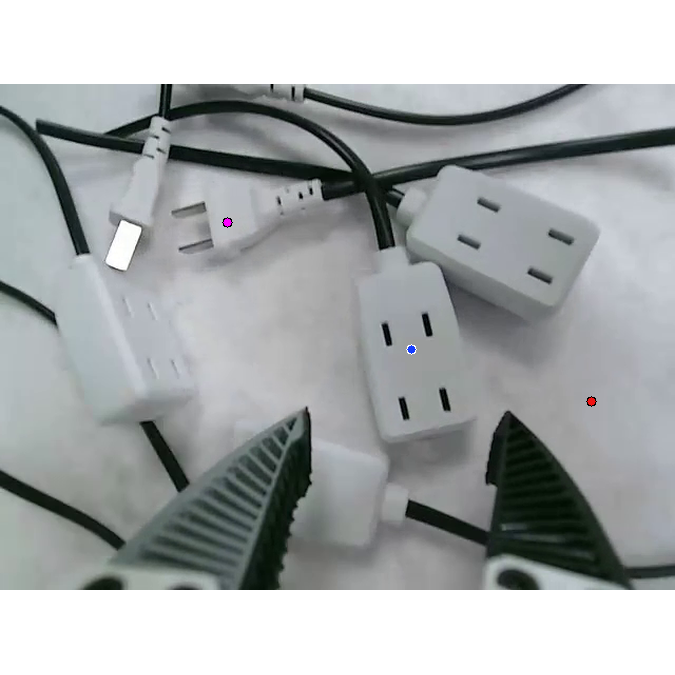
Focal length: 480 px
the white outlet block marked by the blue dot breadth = 2.7cm
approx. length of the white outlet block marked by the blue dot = 5.4cm
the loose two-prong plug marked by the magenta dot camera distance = 14.4cm
